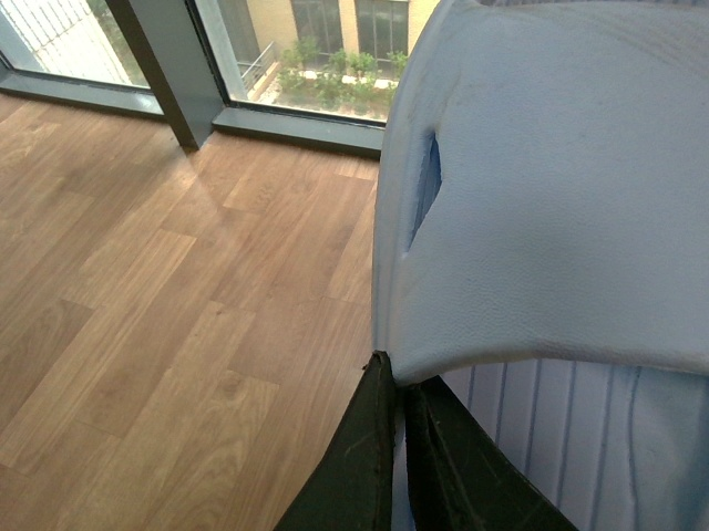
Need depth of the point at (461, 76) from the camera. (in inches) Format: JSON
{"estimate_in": 4.0}

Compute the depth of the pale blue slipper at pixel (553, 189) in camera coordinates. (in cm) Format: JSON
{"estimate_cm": 7.8}

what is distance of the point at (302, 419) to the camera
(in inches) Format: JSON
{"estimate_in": 27.2}

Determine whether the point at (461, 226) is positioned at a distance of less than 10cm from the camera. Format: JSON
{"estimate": true}

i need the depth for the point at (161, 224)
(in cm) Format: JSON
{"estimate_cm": 101.9}

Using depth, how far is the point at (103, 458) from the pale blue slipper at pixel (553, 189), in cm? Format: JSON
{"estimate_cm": 82.9}

